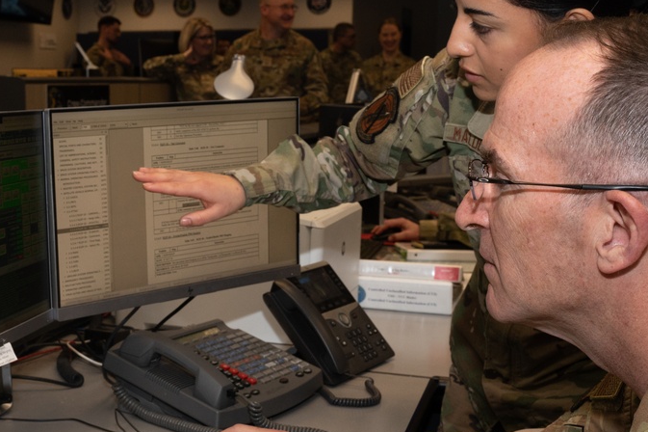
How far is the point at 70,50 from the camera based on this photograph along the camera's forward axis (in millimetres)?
10334

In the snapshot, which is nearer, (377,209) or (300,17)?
(377,209)

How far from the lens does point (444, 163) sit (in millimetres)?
3784

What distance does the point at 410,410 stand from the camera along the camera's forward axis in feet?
4.77

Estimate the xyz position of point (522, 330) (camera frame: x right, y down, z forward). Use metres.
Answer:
(0.35, 0.20, 1.54)

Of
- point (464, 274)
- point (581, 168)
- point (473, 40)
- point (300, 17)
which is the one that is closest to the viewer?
point (581, 168)

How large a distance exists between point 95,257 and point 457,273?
94 cm

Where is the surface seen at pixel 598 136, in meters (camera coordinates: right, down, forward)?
(0.23, -0.07, 0.76)

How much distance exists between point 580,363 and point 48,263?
920mm

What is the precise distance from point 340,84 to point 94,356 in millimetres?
6757

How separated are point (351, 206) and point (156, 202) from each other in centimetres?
67

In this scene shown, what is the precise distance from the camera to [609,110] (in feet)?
2.45

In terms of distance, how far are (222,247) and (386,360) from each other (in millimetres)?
391

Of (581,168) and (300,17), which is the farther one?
(300,17)

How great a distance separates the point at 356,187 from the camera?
163 centimetres

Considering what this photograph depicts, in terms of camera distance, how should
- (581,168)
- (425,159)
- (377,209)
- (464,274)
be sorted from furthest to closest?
(377,209) > (464,274) > (425,159) > (581,168)

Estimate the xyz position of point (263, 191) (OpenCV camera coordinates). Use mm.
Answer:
(-98, -39, 1413)

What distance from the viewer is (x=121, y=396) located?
137 cm

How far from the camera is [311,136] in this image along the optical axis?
403 cm

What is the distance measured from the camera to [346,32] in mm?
8069

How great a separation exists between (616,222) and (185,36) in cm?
534

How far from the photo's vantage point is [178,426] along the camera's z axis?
4.27 ft

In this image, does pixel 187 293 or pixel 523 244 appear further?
pixel 187 293
